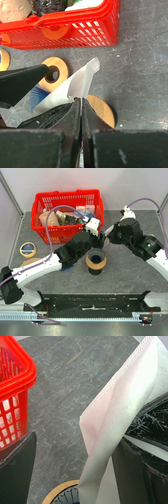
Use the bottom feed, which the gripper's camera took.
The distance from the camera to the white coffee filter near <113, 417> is 4 in.
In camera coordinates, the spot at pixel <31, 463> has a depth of 5 in.
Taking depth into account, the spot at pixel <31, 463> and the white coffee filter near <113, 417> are 3 in apart.
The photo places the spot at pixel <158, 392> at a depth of 5 in.
